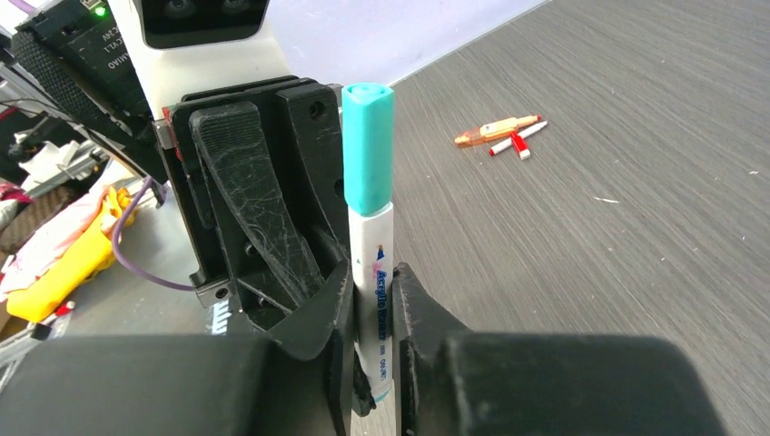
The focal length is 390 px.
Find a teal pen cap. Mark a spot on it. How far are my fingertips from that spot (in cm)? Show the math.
Where the fingertips would meet: pixel (372, 270), depth ~ 14.9 cm
Teal pen cap: pixel (367, 97), depth ~ 8.5 cm
Forward = object depth - fingertip depth = 8.5 - 14.9 = -6.4 cm
Right of the fingertips ~ 0.0 cm
Down from the fingertips ~ -4.5 cm
Distance = sqrt(forward**2 + right**2 + down**2) = sqrt((-6.4)**2 + 0.0**2 + (-4.5)**2) = 7.8 cm
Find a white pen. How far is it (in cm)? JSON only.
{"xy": [536, 127], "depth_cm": 50.5}
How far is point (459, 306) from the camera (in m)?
0.408
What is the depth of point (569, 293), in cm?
36.9
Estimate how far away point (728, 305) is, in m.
0.310
